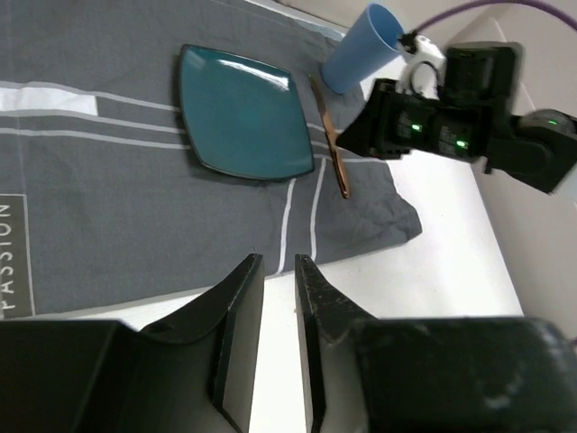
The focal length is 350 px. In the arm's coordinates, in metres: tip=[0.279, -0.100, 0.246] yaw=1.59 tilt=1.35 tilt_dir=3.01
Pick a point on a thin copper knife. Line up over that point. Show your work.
Thin copper knife: pixel (329, 128)
Going straight down, the gripper lands at: (152, 324)
Error right in the image ≈ 0.221 m
Error up in the image ≈ 0.311 m
Image right, in the arm's axes = (cos(yaw), sin(yaw)) = (cos(1.59), sin(1.59)) = (-0.019, 1.000)
Image up, in the arm's axes = (-sin(yaw), cos(yaw)) = (-1.000, -0.019)
Move = error right * image right + error up * image up = 0.221 * (-0.019, 1.000) + 0.311 * (-1.000, -0.019) = (-0.315, 0.215) m
Target = tip + move = (0.279, -0.100) + (-0.315, 0.215) = (-0.036, 0.115) m
Distance to move = sqrt((-0.315)^2 + 0.215^2) = 0.381 m
Lined up to begin with (within 0.02 m)? 0.381 >= 0.02, so no
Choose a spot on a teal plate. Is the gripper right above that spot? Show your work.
Teal plate: pixel (243, 115)
Going straight down, the gripper lands at: (152, 324)
Error right in the image ≈ 0.072 m
Error up in the image ≈ 0.265 m
Image right, in the arm's axes = (cos(yaw), sin(yaw)) = (cos(1.59), sin(1.59)) = (-0.019, 1.000)
Image up, in the arm's axes = (-sin(yaw), cos(yaw)) = (-1.000, -0.019)
Move = error right * image right + error up * image up = 0.072 * (-0.019, 1.000) + 0.265 * (-1.000, -0.019) = (-0.266, 0.067) m
Target = tip + move = (0.279, -0.100) + (-0.266, 0.067) = (0.013, -0.033) m
Distance to move = sqrt((-0.266)^2 + 0.067^2) = 0.274 m
Lined up (within 0.02 m)? 0.274 >= 0.02, so no
